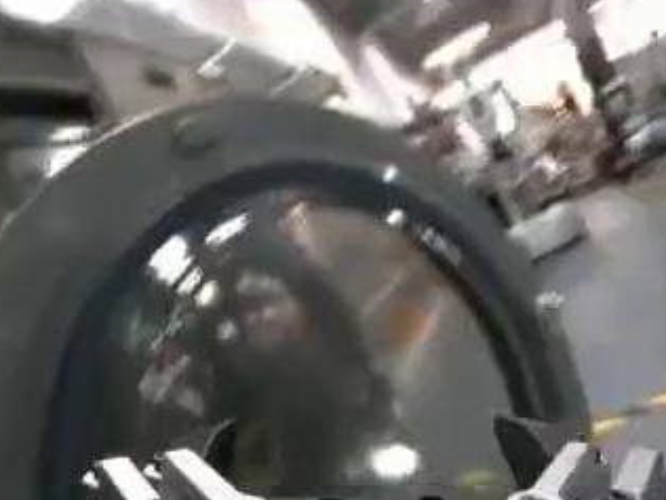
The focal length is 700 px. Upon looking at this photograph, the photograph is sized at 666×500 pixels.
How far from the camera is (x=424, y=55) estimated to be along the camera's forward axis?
7696 millimetres

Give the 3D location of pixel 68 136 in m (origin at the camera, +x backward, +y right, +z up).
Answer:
(-0.661, -0.249, 0.107)

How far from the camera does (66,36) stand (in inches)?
30.55

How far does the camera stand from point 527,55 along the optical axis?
7369 mm

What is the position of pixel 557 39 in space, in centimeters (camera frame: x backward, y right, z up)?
(-725.9, 233.2, 218.4)

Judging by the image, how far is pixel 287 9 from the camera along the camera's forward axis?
6.43 meters

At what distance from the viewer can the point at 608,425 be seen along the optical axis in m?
1.74

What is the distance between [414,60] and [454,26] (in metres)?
0.55

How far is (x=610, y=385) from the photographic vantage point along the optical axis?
80.28 inches

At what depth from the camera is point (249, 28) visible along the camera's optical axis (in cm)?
497.9

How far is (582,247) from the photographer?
4901 millimetres

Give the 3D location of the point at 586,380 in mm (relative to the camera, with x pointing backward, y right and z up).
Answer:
(-2191, 810, -417)

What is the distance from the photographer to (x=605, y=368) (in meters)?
2.21
